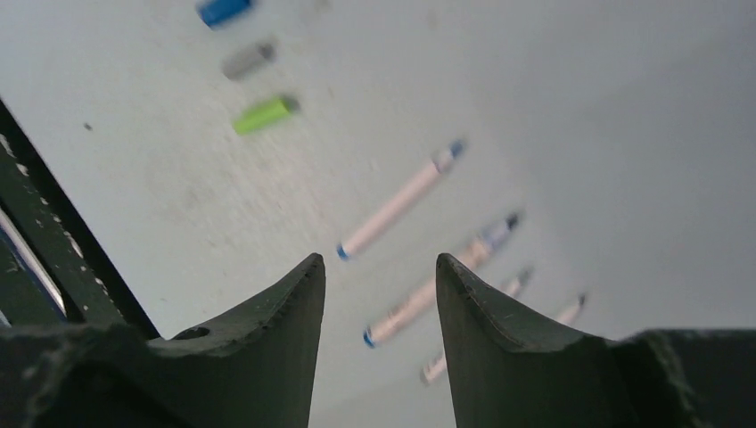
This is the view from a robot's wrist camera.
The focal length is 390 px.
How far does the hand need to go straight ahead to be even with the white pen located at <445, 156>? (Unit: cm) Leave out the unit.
10.3
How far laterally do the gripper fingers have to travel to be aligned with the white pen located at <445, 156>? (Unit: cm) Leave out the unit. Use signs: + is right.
4.2
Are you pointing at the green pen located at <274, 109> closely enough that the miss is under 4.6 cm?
No.
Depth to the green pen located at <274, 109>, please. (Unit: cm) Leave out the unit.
25.4
